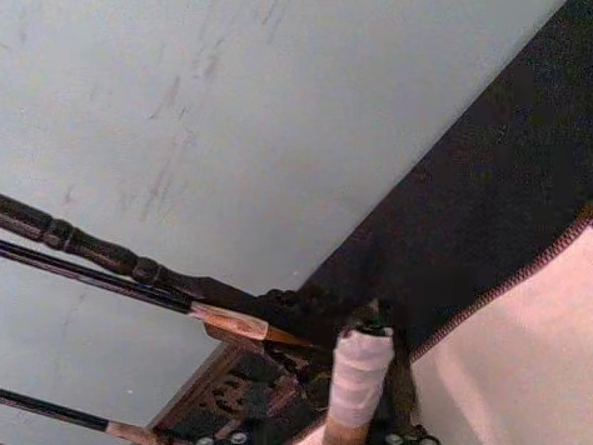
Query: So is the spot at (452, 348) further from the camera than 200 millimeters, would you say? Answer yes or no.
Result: yes
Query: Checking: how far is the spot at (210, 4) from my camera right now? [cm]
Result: 30.9 centimeters
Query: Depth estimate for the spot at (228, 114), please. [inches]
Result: 14.1 inches
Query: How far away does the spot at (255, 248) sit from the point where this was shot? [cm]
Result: 44.4 centimeters
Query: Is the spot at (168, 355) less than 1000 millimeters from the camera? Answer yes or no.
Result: yes
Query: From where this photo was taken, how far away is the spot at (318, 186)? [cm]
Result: 40.0 centimeters
